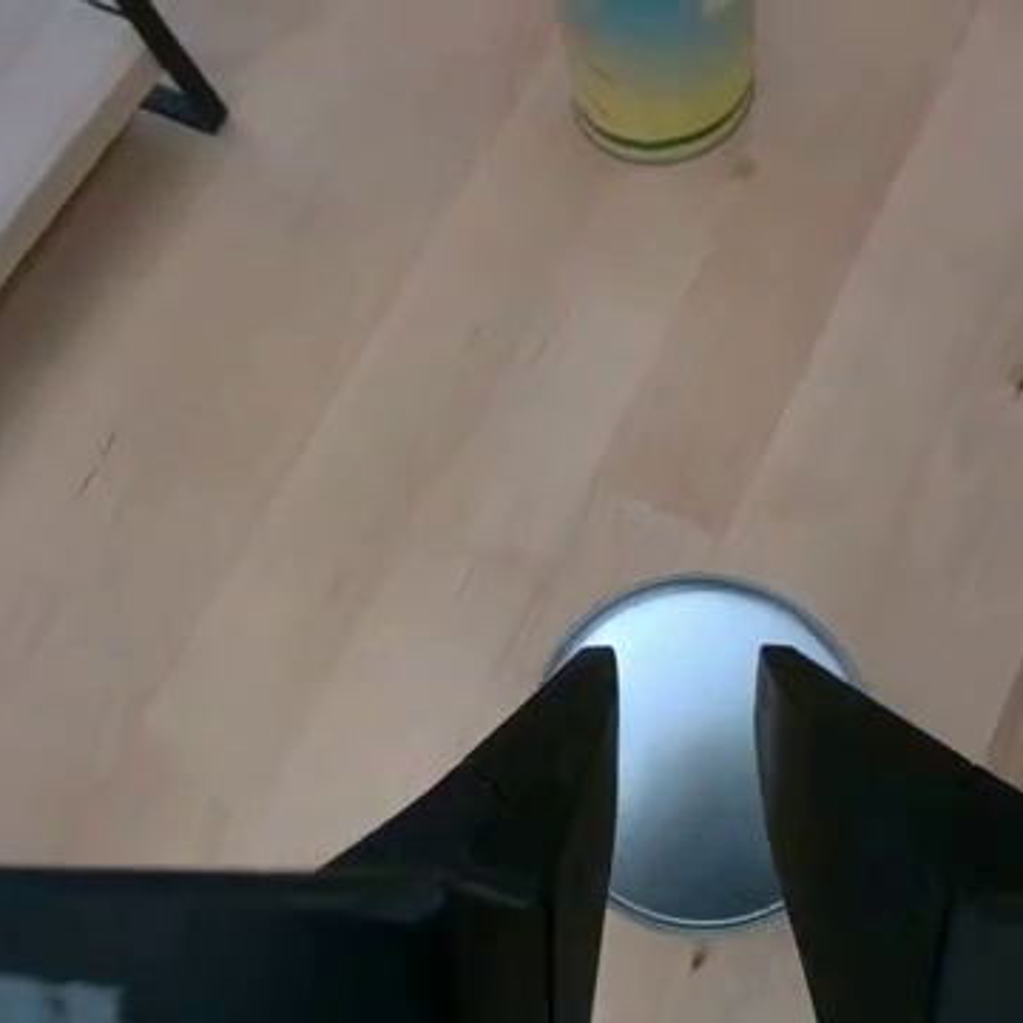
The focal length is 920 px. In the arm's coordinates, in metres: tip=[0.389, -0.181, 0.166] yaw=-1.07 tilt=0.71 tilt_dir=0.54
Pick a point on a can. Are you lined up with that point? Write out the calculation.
Can: at (672, 745)
Where the gripper would land, going straight down: (665, 748)
Offset right in the image: about 0.001 m
Offset up in the image: about 0.000 m
Image right, in the arm's axes = (cos(yaw), sin(yaw)) = (cos(-1.07), sin(-1.07)) = (0.480, -0.877)
Image up, in the arm's axes = (-sin(yaw), cos(yaw)) = (0.877, 0.480)
Move = offset right * image right + offset up * image up = 0.001 * (0.480, -0.877) + 0.000 * (0.877, 0.480) = (0.000, -0.001) m
Target = tip + move = (0.389, -0.181) + (0.000, -0.001) = (0.389, -0.182) m
Length of the move = sqrt(0.000^2 + (-0.001)^2) = 0.001 m
Lined up (within 0.02 m)? 0.001 < 0.02, so yes
